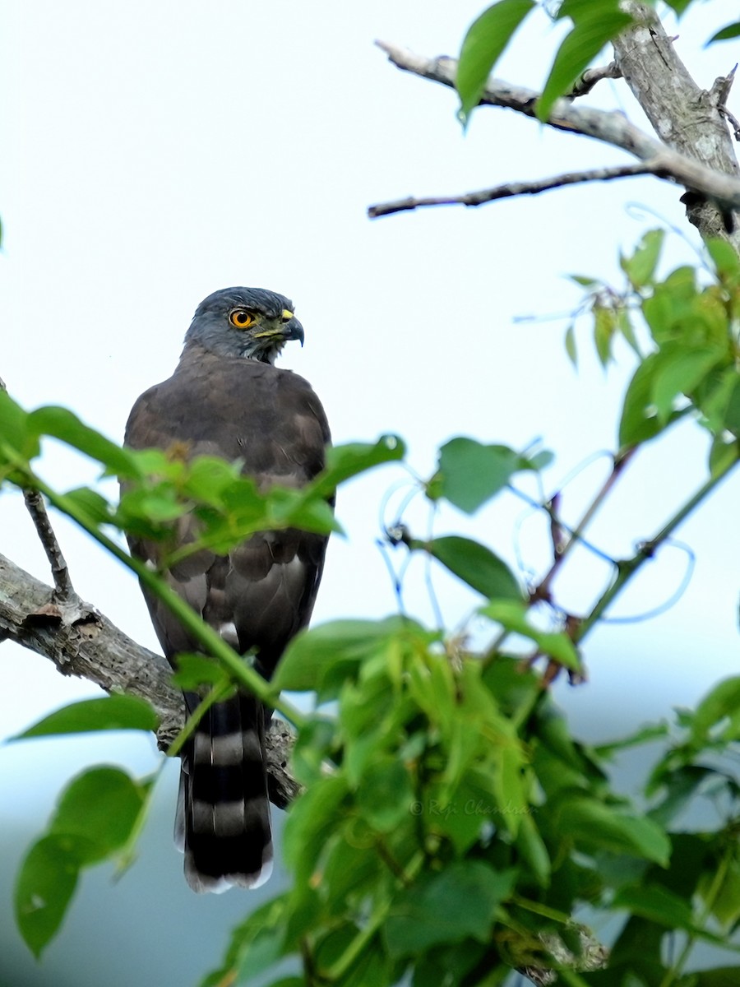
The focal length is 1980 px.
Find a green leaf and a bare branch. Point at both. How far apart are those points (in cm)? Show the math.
Green leaf: at (337, 651), depth ≈ 111.9 cm
Bare branch: at (513, 189), depth ≈ 133.1 cm
Offset across the image ≈ 31.4 cm
Depth offset = 133.1 - 111.9 = 21.2 cm
Total distance = √(offset across the image² + depth offset²) = √(31.4² + 21.2²) = 37.9 cm
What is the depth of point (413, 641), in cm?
108.7
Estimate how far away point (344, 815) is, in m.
1.107
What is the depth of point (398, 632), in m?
1.092
